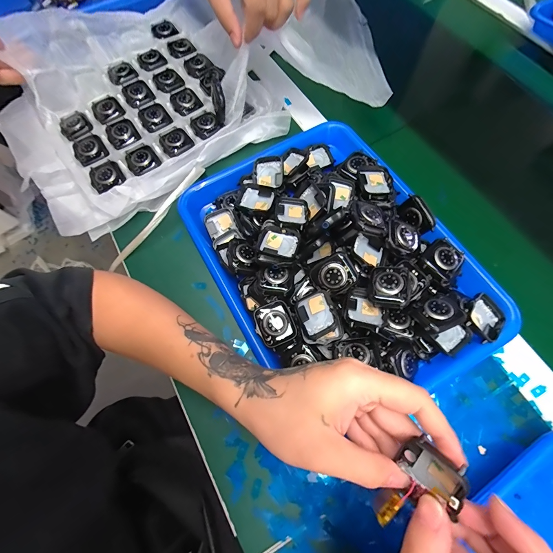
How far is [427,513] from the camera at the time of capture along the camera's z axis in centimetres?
16.4

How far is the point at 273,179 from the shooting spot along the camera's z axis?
0.35 m

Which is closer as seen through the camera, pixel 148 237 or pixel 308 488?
pixel 308 488

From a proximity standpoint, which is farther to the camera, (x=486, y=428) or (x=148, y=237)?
(x=148, y=237)

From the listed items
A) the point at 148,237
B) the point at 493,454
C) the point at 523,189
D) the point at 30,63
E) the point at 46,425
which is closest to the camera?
the point at 46,425

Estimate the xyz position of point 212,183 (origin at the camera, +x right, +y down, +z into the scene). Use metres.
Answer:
(-0.082, -0.119, 0.364)

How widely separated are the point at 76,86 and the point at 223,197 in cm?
27.9

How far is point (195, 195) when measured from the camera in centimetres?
36.2

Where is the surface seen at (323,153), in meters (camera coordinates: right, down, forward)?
(0.063, -0.167, 0.388)

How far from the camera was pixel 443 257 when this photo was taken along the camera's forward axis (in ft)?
0.96

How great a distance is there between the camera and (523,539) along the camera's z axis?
141 millimetres

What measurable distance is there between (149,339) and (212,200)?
20.2cm

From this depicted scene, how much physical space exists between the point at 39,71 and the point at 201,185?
0.29 m

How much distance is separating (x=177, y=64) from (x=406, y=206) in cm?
39.0

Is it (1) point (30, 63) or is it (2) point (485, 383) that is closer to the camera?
(2) point (485, 383)

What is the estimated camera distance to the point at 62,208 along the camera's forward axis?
37.7 centimetres

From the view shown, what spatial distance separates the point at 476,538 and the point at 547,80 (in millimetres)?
673

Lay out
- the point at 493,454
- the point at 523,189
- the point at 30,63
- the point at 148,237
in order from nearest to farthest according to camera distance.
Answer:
1. the point at 493,454
2. the point at 148,237
3. the point at 30,63
4. the point at 523,189

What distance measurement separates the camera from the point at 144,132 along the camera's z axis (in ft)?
1.27

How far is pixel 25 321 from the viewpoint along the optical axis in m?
0.22

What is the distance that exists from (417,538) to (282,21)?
464 millimetres

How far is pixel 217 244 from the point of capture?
0.33 meters

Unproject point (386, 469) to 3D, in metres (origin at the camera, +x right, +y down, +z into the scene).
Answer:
(0.068, 0.119, 0.176)
